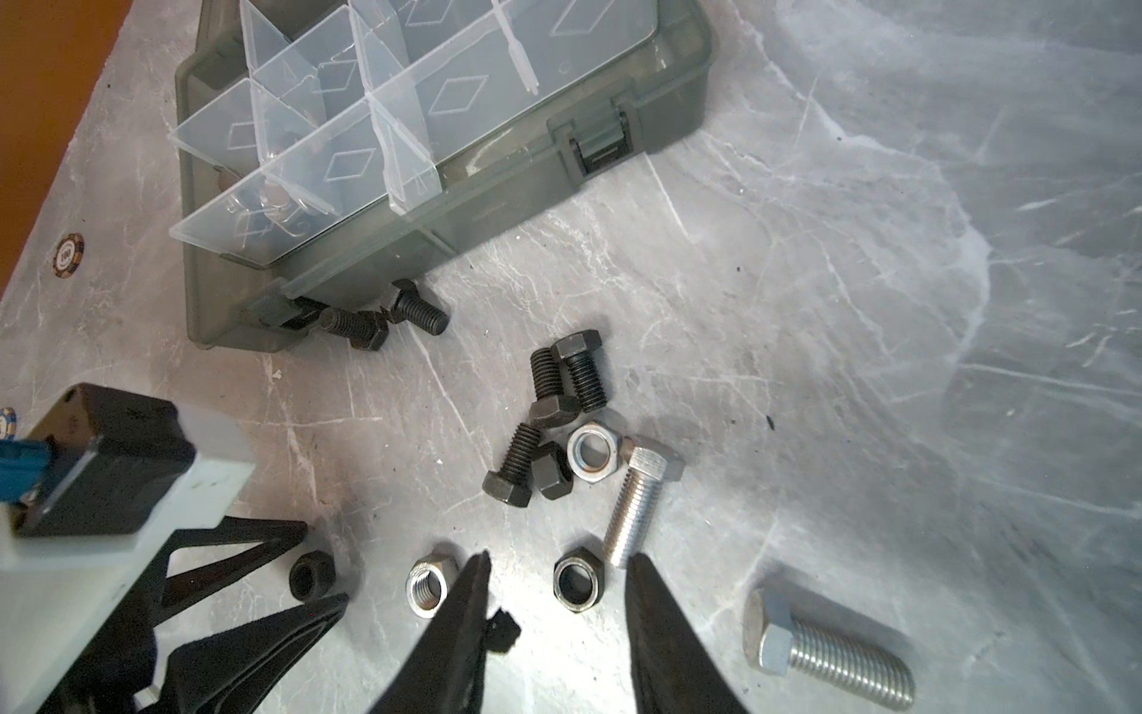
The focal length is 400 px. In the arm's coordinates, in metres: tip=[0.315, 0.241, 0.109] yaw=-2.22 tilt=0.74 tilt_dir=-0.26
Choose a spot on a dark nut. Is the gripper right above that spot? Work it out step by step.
Dark nut: pixel (577, 584)
Where the gripper would land: (616, 513)
Gap right in the image ≈ -0.021 m
Gap up in the image ≈ -0.031 m
Image right, in the arm's axes = (cos(yaw), sin(yaw)) = (cos(-2.22), sin(-2.22)) = (-0.605, -0.797)
Image up, in the arm's axes = (-sin(yaw), cos(yaw)) = (0.797, -0.605)
Move = gap right × image right + gap up × image up = -0.021 × (-0.605, -0.797) + (-0.031) × (0.797, -0.605) = (-0.012, 0.035) m
New position = tip + move = (0.315, 0.241) + (-0.012, 0.035) = (0.303, 0.276) m
Length of the move = √((-0.012)² + 0.035²) = 0.037 m
Lined up (within 0.02 m)? 0.037 ≥ 0.02, so no
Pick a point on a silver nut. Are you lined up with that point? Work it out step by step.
Silver nut: pixel (433, 584)
Where the gripper would land: (616, 513)
Gap right in the image ≈ -0.095 m
Gap up in the image ≈ -0.037 m
Image right, in the arm's axes = (cos(yaw), sin(yaw)) = (cos(-2.22), sin(-2.22)) = (-0.605, -0.797)
Image up, in the arm's axes = (-sin(yaw), cos(yaw)) = (0.797, -0.605)
Move = gap right × image right + gap up × image up = -0.095 × (-0.605, -0.797) + (-0.037) × (0.797, -0.605) = (0.028, 0.098) m
New position = tip + move = (0.315, 0.241) + (0.028, 0.098) = (0.343, 0.339) m
Length of the move = √(0.028² + 0.098²) = 0.102 m
Lined up (within 0.02 m)? 0.102 ≥ 0.02, so no
